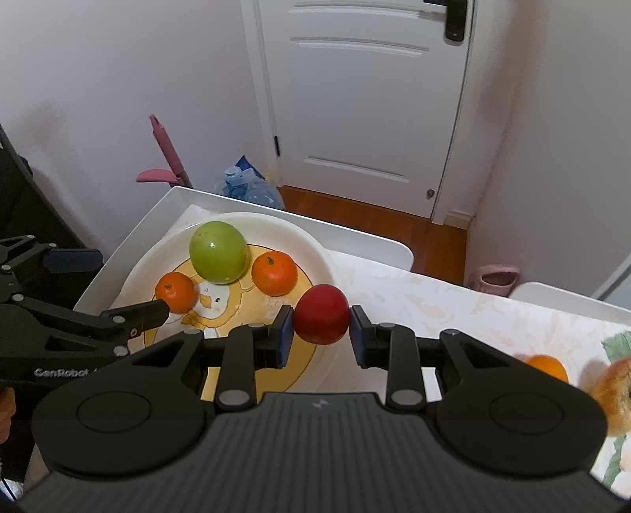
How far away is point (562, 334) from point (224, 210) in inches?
14.85

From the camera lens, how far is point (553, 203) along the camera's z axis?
45.9cm

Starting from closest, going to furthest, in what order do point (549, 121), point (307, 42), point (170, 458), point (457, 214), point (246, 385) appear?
point (170, 458), point (246, 385), point (549, 121), point (307, 42), point (457, 214)

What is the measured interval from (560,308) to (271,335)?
11.16 inches

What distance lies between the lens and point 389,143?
3.648 ft

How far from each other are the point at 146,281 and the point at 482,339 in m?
0.32

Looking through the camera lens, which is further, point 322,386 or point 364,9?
point 364,9

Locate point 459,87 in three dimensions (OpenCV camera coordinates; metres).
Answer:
(0.481, -0.537, 0.818)

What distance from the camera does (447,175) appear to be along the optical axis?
111.0 cm

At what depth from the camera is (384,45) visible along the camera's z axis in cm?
81.1

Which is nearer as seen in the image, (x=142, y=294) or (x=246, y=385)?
(x=246, y=385)

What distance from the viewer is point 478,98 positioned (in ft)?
2.66

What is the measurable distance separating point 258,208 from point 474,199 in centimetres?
114.9

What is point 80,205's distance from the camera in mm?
559

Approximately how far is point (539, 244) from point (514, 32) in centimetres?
67.8

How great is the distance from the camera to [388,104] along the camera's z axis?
0.98 metres

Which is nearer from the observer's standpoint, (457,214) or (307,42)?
(307,42)

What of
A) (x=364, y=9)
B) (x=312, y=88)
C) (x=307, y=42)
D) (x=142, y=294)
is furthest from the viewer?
(x=312, y=88)

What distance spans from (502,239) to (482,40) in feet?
2.09

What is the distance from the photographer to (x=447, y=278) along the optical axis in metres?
1.14

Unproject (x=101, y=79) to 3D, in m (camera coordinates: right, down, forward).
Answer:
(-0.537, -0.409, 0.490)

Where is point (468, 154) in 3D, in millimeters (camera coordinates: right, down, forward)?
(579, -352, 996)

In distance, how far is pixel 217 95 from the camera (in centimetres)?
93.3
